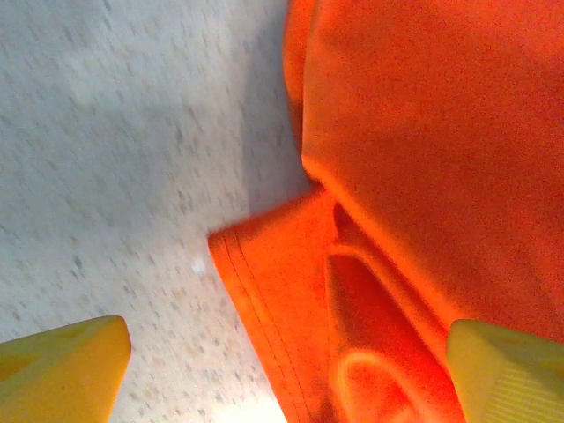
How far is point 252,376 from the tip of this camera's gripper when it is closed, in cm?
10.5

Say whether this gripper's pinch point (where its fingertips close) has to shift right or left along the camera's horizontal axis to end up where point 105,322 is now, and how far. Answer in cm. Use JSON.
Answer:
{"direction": "left", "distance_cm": 4.5}

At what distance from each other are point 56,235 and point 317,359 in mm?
149

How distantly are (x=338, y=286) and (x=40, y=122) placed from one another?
0.177 meters

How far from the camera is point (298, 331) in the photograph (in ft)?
0.538

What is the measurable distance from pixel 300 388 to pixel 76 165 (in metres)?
0.163

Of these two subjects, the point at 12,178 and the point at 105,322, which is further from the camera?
the point at 12,178

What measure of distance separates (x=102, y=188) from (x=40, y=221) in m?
0.036

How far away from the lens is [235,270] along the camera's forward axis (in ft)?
0.523

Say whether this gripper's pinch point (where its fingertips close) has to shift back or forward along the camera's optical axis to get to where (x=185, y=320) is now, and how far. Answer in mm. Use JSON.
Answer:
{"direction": "forward", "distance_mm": 88}

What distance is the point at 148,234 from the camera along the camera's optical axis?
0.182 metres

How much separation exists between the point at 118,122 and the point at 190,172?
0.048 metres

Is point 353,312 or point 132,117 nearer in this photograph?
point 353,312

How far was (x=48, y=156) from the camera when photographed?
181 mm

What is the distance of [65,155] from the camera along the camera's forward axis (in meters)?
0.182

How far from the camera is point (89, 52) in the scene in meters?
0.185

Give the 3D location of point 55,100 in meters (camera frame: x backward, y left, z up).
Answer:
(-0.183, 0.122, 0.060)

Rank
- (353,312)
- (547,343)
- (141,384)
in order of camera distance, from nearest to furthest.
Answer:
(547,343), (353,312), (141,384)

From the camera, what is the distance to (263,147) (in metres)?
0.188

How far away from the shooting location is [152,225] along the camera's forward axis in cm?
18.3

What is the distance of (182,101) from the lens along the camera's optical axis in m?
0.187

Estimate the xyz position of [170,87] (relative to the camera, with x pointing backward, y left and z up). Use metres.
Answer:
(-0.187, 0.061, 0.067)

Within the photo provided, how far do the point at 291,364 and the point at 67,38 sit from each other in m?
0.208

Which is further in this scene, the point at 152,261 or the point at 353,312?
the point at 152,261

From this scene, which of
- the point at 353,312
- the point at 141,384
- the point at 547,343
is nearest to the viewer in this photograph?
the point at 547,343

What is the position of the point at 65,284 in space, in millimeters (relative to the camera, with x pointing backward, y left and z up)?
(-179, 114, -39)

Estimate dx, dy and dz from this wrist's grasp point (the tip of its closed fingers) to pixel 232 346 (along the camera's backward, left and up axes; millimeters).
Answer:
(-89, 28, -38)
